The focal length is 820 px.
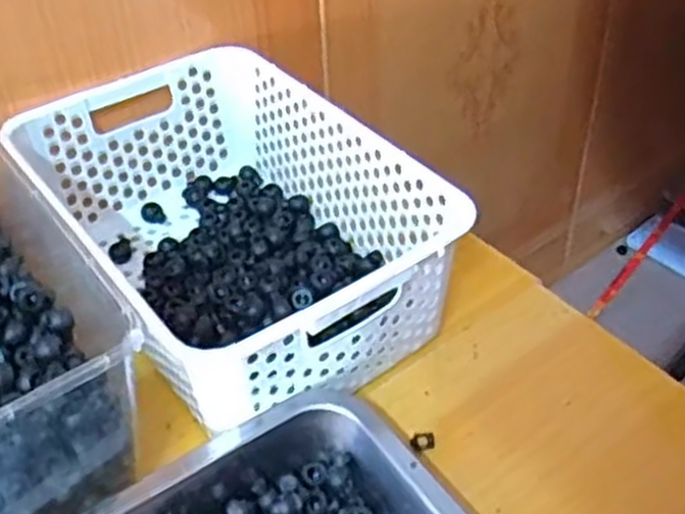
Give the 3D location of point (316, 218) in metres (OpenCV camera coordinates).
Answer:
(-0.020, -0.031, 0.651)

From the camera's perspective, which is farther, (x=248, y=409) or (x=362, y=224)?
(x=362, y=224)

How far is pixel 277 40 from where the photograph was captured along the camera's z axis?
71.1 cm

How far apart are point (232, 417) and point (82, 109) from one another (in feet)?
0.947

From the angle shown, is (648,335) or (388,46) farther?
(648,335)

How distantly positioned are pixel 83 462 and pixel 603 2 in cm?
81.1

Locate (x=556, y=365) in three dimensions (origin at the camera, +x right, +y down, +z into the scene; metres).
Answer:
(0.145, 0.073, 0.552)

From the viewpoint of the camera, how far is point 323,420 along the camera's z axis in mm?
491

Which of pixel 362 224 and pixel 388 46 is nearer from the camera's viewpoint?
pixel 362 224

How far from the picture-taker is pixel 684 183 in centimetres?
130.3

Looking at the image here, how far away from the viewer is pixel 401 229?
574mm

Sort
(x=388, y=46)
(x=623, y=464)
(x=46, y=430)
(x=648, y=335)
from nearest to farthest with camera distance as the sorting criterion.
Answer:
(x=46, y=430)
(x=623, y=464)
(x=388, y=46)
(x=648, y=335)

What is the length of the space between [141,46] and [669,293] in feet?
3.179

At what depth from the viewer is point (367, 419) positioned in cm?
47.3

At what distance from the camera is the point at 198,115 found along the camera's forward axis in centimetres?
68.1

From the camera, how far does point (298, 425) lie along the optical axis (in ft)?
1.633

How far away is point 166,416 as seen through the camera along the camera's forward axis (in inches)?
21.06

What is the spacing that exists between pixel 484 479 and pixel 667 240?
957mm

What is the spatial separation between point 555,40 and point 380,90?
26.7 centimetres

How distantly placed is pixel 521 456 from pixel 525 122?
58.8 centimetres

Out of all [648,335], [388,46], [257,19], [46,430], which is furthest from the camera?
[648,335]

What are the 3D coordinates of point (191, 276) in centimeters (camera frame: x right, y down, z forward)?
(-11.0, 1.4, 60.6)

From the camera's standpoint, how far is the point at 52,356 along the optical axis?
1.587ft
